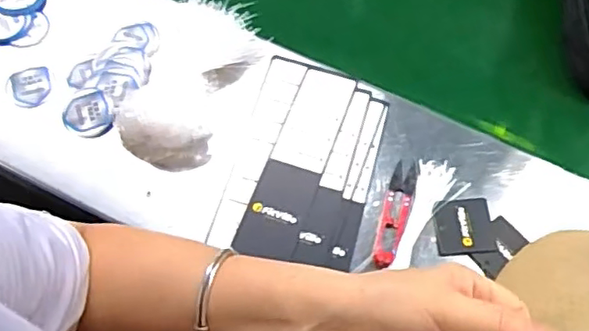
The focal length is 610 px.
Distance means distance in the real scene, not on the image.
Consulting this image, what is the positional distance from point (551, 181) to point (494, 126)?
81mm

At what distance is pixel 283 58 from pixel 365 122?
0.109 meters

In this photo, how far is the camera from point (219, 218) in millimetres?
534

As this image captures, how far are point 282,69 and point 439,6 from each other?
0.203 metres

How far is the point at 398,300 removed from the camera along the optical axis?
336 mm

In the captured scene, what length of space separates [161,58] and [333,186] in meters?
0.215

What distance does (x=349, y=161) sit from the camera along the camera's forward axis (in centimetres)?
55.6

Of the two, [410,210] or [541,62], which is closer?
[410,210]

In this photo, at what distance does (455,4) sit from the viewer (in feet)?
2.210

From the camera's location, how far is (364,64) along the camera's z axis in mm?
657

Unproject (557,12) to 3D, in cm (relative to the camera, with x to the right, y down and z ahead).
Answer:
(27.9, -16.2, 64.8)

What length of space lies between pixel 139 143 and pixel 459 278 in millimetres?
317

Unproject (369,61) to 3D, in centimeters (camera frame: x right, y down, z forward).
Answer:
(8.1, -11.2, 65.9)

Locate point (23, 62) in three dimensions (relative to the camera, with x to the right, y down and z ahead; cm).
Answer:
(-26.7, -10.1, 60.2)

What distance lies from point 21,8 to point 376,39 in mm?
370

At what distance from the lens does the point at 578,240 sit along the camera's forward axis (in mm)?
512

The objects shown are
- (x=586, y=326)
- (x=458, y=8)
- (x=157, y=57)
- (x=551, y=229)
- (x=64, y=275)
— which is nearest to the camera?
(x=64, y=275)

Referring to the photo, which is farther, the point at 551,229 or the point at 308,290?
the point at 551,229

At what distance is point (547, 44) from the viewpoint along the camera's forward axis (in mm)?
646

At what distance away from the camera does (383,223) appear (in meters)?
0.538

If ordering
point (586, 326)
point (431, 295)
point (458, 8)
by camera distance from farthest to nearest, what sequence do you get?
point (458, 8) > point (586, 326) > point (431, 295)

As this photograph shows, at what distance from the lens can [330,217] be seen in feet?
1.748
